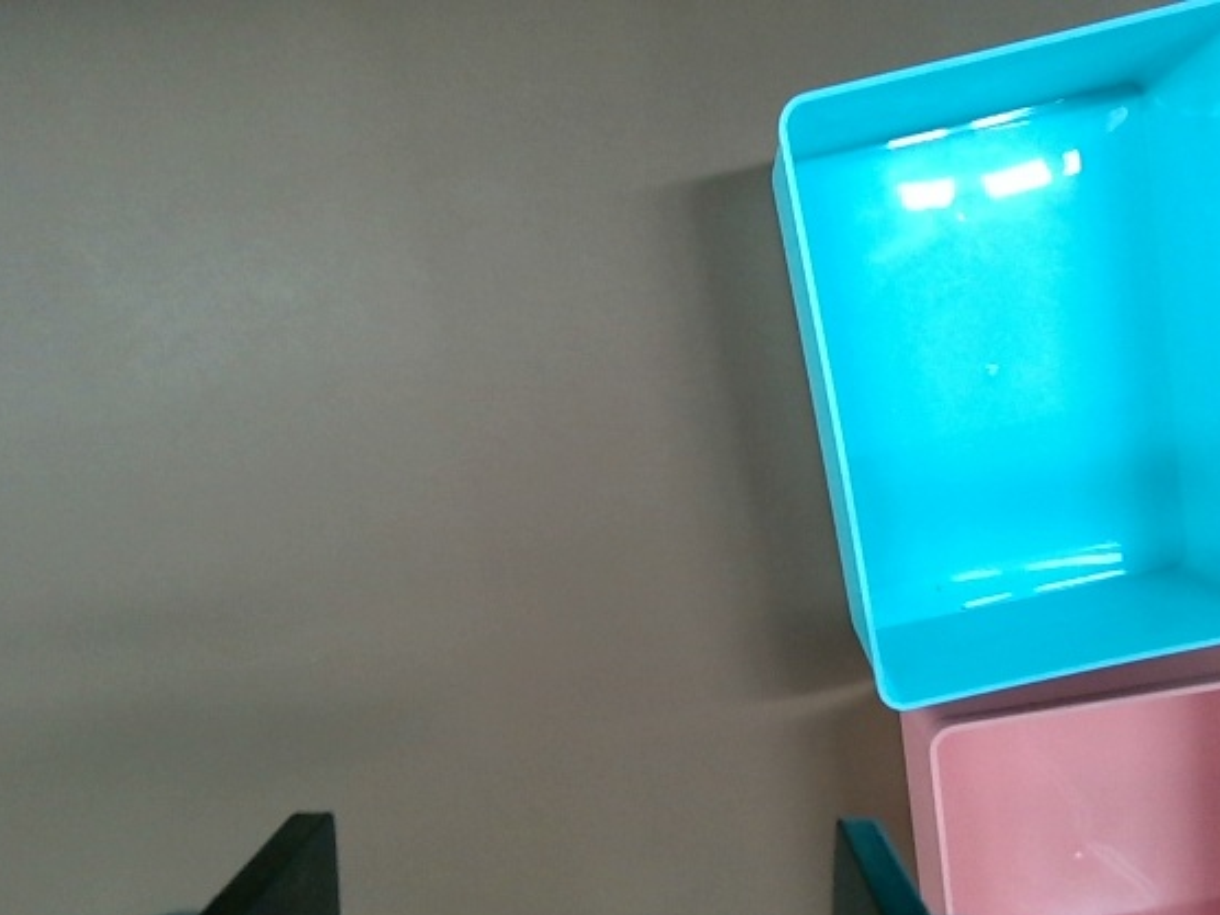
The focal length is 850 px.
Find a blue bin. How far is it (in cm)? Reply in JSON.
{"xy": [1045, 240], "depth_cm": 50.7}
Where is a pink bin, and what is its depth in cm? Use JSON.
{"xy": [1133, 817], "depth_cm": 58.3}
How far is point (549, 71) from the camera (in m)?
0.486
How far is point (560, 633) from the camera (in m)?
0.554
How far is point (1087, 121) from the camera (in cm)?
49.3
